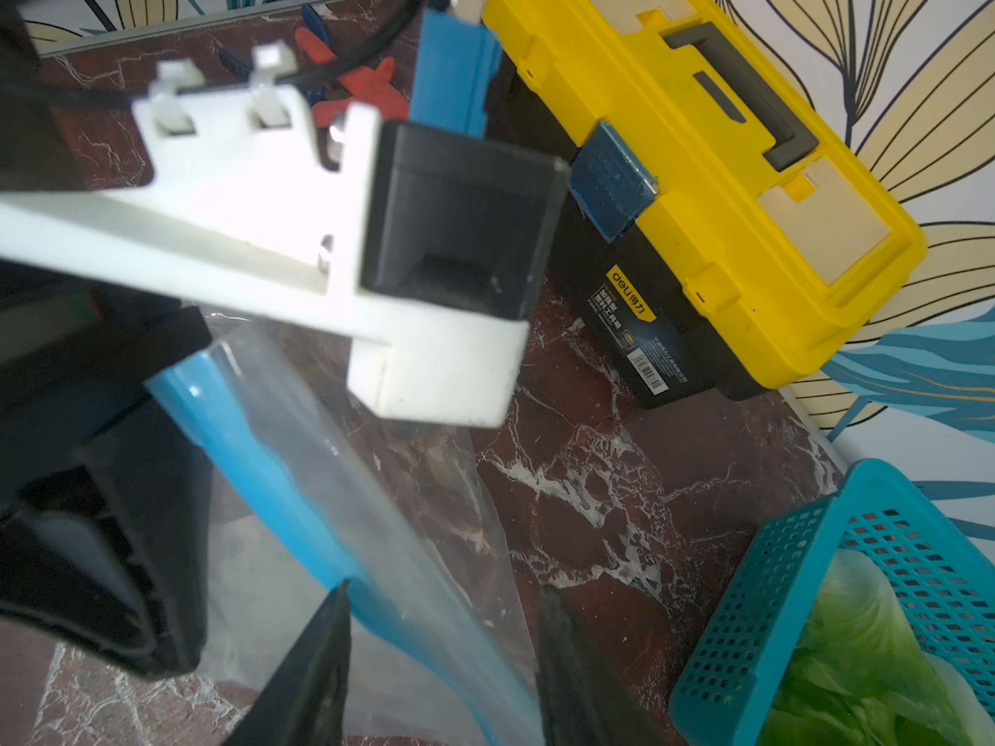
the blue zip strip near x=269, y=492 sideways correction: Left: 34mm.
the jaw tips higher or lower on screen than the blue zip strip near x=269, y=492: Lower.
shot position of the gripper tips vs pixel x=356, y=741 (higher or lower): Higher.
